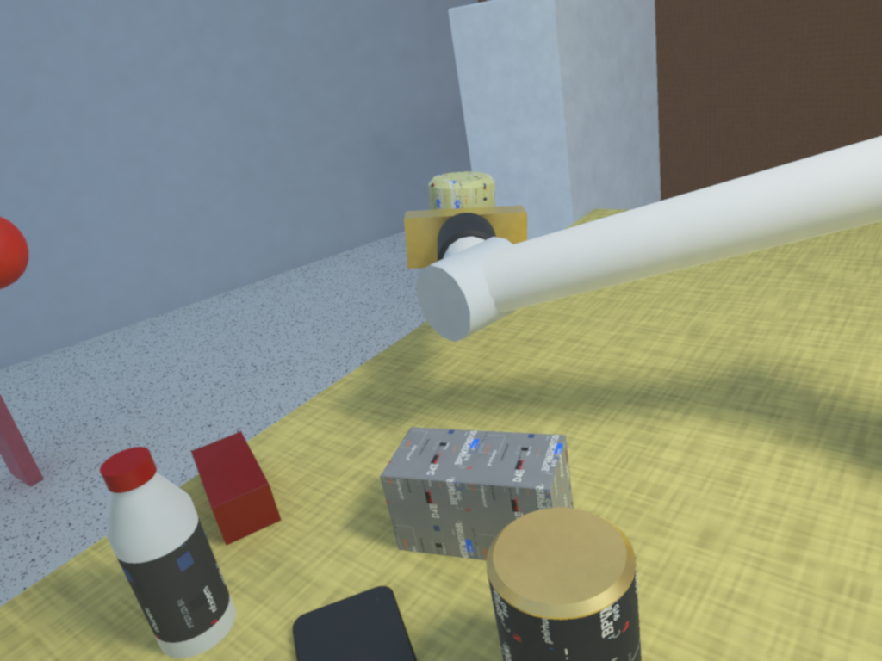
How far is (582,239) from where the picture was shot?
19.09 inches

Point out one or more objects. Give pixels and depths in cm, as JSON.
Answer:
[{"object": "box", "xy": [470, 486], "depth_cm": 46.0}, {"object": "bottle", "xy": [165, 556], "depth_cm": 42.2}]

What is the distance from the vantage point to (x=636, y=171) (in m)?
1.86

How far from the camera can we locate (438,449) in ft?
1.64

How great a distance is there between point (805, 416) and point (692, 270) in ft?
1.18

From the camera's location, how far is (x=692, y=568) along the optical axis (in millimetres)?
451

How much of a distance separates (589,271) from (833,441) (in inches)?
10.04

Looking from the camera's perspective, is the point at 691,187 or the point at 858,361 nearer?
the point at 858,361

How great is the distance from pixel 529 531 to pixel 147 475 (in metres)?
0.24

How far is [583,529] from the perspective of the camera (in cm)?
34.7

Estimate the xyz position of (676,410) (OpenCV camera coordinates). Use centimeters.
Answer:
(21.7, 7.3, 61.8)

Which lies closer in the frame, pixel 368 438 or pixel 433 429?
pixel 433 429

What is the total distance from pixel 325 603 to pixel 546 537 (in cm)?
20.9

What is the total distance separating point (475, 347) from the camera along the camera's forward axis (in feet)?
2.63

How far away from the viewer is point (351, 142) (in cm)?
383.0

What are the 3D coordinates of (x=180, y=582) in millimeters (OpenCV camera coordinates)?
(-168, 162, 432)

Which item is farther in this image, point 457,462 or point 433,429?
point 433,429

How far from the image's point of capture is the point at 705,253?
1.478 ft
